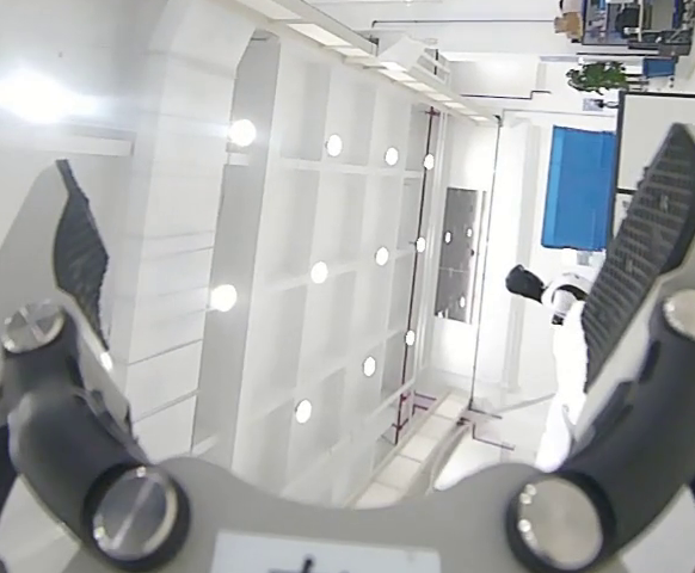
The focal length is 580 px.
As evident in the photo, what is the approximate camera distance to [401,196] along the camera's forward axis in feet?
20.211

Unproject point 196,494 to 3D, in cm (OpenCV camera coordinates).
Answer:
(-1.6, 2.2, 7.0)

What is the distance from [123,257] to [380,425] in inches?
144.46

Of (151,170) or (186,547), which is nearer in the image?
(186,547)

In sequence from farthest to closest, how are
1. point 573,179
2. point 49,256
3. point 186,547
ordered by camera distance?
point 573,179 → point 49,256 → point 186,547

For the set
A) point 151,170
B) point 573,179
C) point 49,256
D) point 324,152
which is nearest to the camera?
point 49,256

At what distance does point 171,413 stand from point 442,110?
13.151 ft

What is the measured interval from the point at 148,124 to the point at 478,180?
3.678m

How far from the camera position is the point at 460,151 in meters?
6.040

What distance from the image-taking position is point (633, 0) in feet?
15.660

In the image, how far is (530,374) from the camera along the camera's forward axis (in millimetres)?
5852

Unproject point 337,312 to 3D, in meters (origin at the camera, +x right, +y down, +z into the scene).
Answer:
(-0.058, 0.208, 5.711)

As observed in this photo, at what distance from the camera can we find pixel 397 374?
257.22 inches

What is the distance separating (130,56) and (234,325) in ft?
7.007

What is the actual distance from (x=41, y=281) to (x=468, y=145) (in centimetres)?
624.8

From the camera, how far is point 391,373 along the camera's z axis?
652.3 centimetres

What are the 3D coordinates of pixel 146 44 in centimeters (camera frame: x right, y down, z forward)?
(-122.0, -145.8, 327.9)

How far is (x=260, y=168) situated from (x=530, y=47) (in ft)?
8.187

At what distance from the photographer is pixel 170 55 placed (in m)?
3.271

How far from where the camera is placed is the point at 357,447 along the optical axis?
20.585 ft

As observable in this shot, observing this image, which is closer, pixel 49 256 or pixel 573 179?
pixel 49 256

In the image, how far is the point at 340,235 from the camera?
5477mm
